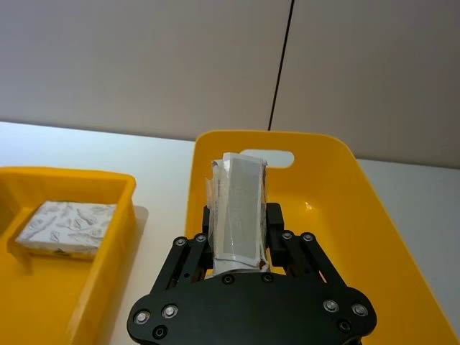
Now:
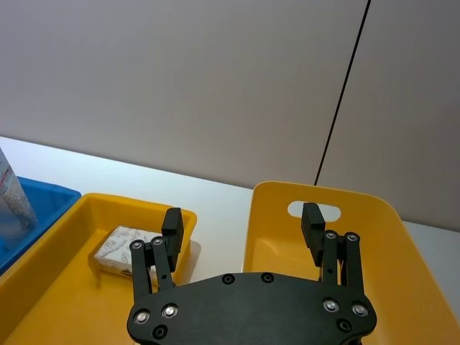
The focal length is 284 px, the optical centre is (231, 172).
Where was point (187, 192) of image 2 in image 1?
[129, 152]
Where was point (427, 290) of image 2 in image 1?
[381, 229]
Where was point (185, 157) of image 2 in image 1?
[122, 114]
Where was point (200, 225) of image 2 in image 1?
[146, 187]
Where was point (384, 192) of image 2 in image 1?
[338, 131]
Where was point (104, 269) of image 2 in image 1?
[33, 252]
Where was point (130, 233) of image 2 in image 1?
[60, 207]
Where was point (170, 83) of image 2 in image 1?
[84, 22]
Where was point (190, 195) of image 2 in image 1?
[133, 155]
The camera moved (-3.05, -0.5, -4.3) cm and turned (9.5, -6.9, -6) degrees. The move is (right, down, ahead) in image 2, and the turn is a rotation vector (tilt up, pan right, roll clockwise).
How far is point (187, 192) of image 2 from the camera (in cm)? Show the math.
Match in image 1: (129, 152)
Lens distortion: small
Corrected for the turn = (129, 152) rotated by (-9.5, 6.9, 6) degrees = (166, 191)
Disparity in x = 166 − 187 = -21 px
Pixels from centre = 166 − 231 = -65 px
Depth = (focal length × move right − pixels from centre × move ahead) ÷ disparity = (284 × (-3.05) − (-65) × (-4.3)) ÷ (-21) = (-866.2 − 279.5) ÷ (-21) = -1145.7 ÷ (-21) = 54.6 cm
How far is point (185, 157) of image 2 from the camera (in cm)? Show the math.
Match in image 1: (122, 114)
Lens distortion: small
Corrected for the turn = (122, 114) rotated by (-9.5, 6.9, 6) degrees = (165, 154)
Disparity in x = 165 − 185 = -20 px
Pixels from centre = 165 − 231 = -66 px
Depth = (focal length × move right − pixels from centre × move ahead) ÷ disparity = (284 × (-3.05) − (-66) × (-4.3)) ÷ (-20) = (-866.2 − 283.8) ÷ (-20) = -1150 ÷ (-20) = 57.5 cm
